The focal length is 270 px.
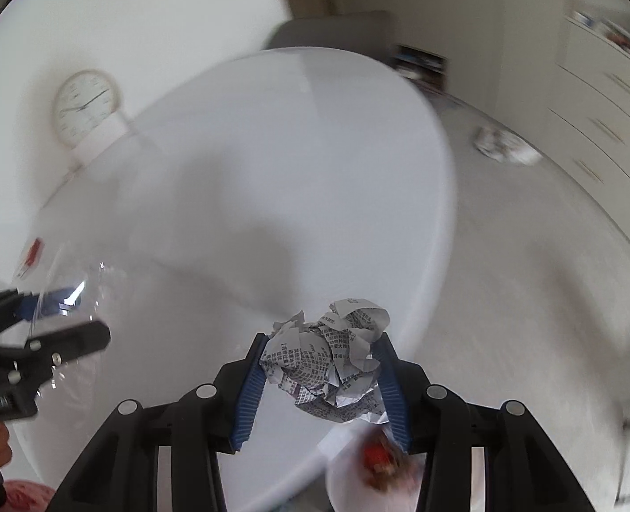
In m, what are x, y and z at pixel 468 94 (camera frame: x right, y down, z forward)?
(1.058, -1.153, 1.435)

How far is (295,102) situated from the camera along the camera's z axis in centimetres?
43.3

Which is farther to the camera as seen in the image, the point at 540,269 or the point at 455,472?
the point at 540,269

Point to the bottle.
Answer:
(77,285)

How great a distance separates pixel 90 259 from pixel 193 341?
0.304m

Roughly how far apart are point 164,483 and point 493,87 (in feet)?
6.797

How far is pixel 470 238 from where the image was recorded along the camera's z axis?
3.383 ft

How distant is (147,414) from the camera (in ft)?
0.196

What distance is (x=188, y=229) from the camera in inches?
12.41

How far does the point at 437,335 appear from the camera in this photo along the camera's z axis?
86.8cm

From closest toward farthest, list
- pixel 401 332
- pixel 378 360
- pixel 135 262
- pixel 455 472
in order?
1. pixel 455 472
2. pixel 378 360
3. pixel 401 332
4. pixel 135 262

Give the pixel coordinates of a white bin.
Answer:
[366,499]

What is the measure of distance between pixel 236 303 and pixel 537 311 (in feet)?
3.671

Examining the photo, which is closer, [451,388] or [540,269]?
[451,388]

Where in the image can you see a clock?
(86, 105)

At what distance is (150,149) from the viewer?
49.7cm

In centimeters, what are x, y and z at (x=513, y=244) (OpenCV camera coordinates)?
(87.3, -6.4, 96.5)

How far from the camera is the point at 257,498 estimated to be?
149mm

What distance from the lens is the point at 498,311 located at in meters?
0.849

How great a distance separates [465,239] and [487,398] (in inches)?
25.65
